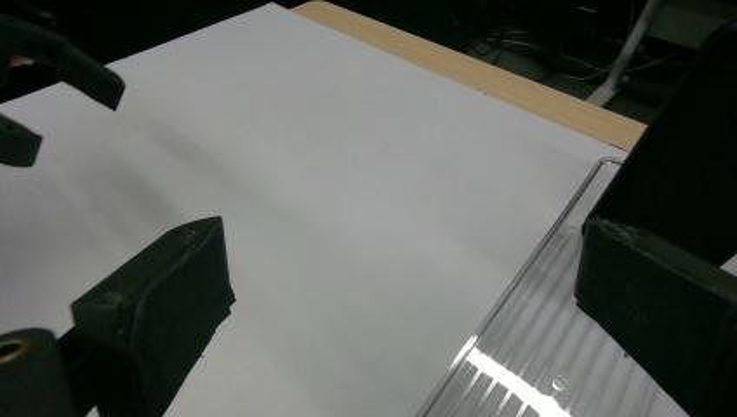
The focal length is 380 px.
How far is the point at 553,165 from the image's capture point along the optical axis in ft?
1.17

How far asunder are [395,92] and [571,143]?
0.640 ft

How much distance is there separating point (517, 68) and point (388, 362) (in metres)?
1.74

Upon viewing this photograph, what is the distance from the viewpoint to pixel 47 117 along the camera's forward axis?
41.9cm

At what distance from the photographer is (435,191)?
1.105ft

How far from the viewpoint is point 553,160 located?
36.0 centimetres

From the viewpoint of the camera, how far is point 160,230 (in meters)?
0.31

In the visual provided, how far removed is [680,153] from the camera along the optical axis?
0.22 m

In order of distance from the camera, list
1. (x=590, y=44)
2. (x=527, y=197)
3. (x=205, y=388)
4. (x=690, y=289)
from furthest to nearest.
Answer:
1. (x=590, y=44)
2. (x=527, y=197)
3. (x=205, y=388)
4. (x=690, y=289)

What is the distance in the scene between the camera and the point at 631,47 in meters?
1.39

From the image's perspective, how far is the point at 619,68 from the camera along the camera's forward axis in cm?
145.9

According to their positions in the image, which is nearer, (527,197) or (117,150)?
(527,197)

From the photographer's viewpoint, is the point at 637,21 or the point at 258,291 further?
the point at 637,21

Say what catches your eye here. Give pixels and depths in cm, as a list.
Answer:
- tray (531,346): 24.4 cm
- dark case (694,131): 20.7 cm

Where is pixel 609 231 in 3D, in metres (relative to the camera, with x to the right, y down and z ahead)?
(0.052, 0.005, 0.081)

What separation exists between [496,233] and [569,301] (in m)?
0.07

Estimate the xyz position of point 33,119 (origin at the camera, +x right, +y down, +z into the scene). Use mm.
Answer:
(-370, -99, 416)

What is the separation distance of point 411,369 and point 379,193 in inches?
6.00
